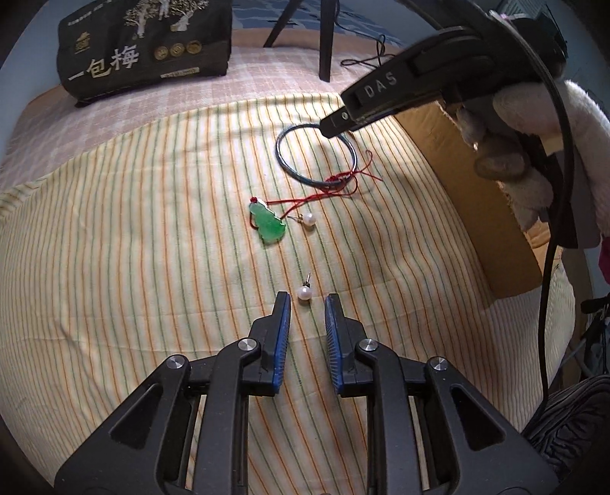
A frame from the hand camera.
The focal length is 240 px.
Which is closer to where the photo was taken from, the spot at pixel x=257, y=296 or the spot at pixel x=249, y=153?
Options: the spot at pixel x=249, y=153 | the spot at pixel x=257, y=296
the spot at pixel x=257, y=296
Of the spot at pixel x=448, y=73 and the spot at pixel x=218, y=272, which has the smaller depth?
Options: the spot at pixel x=448, y=73 | the spot at pixel x=218, y=272
the spot at pixel x=448, y=73
Tell me how far it is between the spot at pixel x=244, y=59 and the spot at pixel x=448, y=73.
Options: 286 millimetres | 1079 millimetres | 556 millimetres
286 millimetres
the depth at the spot at pixel x=244, y=59?
Options: 241 millimetres | 408 millimetres | 689 millimetres | 142 millimetres
241 millimetres
Depth of the spot at pixel x=192, y=180 from the viewer?
Options: 101 millimetres | 155 millimetres
155 millimetres
How far does the camera sit from the spot at pixel x=134, y=105?
Options: 174 millimetres | 25 millimetres | 48 millimetres | 92 millimetres
174 millimetres
Find the distance between the spot at pixel x=218, y=272 and the spot at pixel x=257, y=296.
Options: 107 millimetres | 55 millimetres | 29 millimetres | 15 millimetres
29 millimetres
